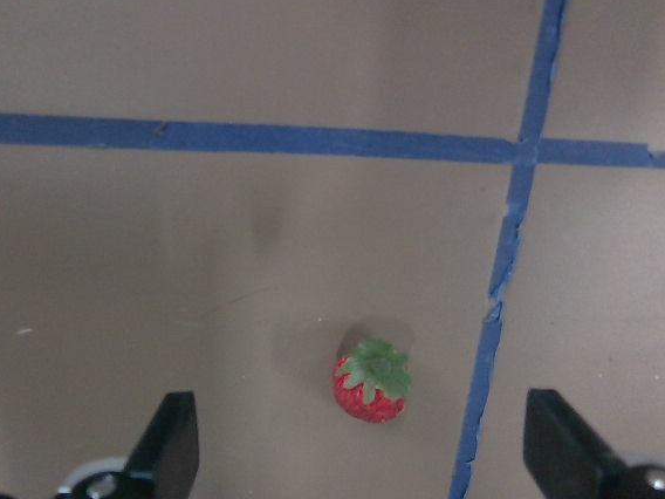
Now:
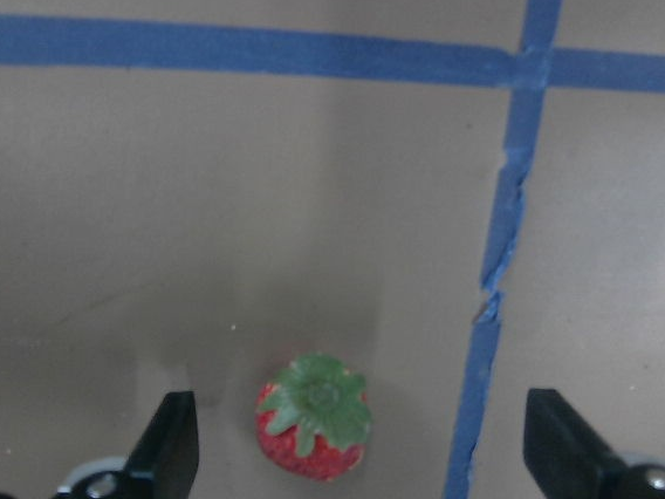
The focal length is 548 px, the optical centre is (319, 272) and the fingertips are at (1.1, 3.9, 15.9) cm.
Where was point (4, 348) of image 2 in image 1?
[175, 327]
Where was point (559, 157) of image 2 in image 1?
[544, 209]
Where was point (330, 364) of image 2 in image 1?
[385, 346]
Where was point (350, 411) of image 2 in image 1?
[398, 376]
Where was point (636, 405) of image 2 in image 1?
[603, 389]
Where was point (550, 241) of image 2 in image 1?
[538, 266]
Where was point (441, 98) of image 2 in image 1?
[466, 171]
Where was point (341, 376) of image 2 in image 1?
[392, 354]
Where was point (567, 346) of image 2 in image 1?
[550, 341]
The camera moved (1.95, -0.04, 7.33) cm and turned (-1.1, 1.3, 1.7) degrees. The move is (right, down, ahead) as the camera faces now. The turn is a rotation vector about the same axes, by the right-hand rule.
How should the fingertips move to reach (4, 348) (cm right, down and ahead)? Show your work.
Match in image 1: (175, 327)
Lens distortion: small
Without the rotation = (175, 327) rotated by (1.1, -1.3, -1.7) degrees = (163, 321)
Parallax in x = 163 - 4 = 159 px
Pixels from centre = 163 - 319 = -156 px
Depth = (focal length · move right - pixels from centre · move ahead) / parallax = (548 · 1.95 - (-156) · 7.33) / 159 = (1068.6 - (-1143.48)) / 159 = 2212.08 / 159 = 13.9 cm
Right of the camera = (x - centre x) · depth / focal length = (4 - 319) · 13.9 / 548 = -8.0 cm
Down from the camera = (y - centre y) · depth / focal length = (348 - 272) · 13.9 / 548 = 1.9 cm
Offset = (right, down, depth) - fingertips = (-8.0, 1.9, 13.9) - (1.1, 3.9, 15.9) = (-9.1, -2.0, -2.0) cm
Between the fingers? no
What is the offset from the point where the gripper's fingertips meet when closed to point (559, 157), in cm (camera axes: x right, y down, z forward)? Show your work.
Match in image 1: (544, 209)
Lens distortion: small
Without the rotation = (544, 209) rotated by (1.1, -1.3, -1.7) degrees = (528, 193)
Parallax in y = 193 - 157 = 36 px
Pixels from centre = 193 - 272 = -79 px
Depth = (focal length · move down - pixels from centre · move ahead) / parallax = (548 · (-0.04) - (-79) · 7.33) / 36 = (-21.92 - (-579.07)) / 36 = 557.15 / 36 = 15.5 cm
Right of the camera = (x - centre x) · depth / focal length = (559 - 319) · 15.5 / 548 = 6.8 cm
Down from the camera = (y - centre y) · depth / focal length = (157 - 272) · 15.5 / 548 = -3.3 cm
Offset = (right, down, depth) - fingertips = (6.8, -3.3, 15.5) - (1.1, 3.9, 15.9) = (5.7, -7.2, -0.4) cm
Between the fingers? no
